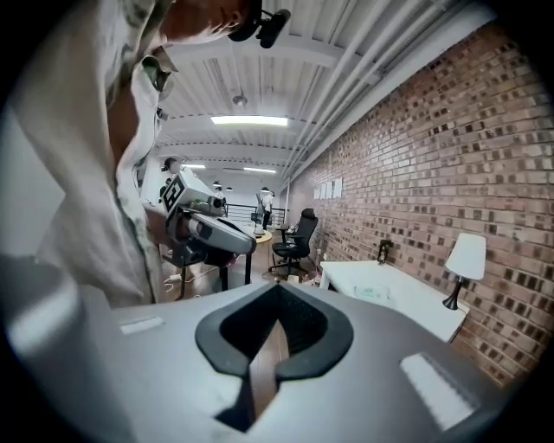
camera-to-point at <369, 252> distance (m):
1.1
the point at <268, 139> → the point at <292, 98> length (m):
1.7
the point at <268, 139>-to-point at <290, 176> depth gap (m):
1.5
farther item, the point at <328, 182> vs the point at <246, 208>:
point at <246, 208>
